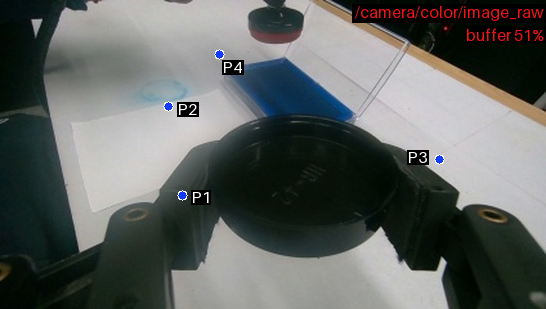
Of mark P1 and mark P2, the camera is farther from mark P2.
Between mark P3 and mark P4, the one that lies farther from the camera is mark P4.
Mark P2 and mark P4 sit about 131 mm from each other.
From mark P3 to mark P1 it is 284 mm.
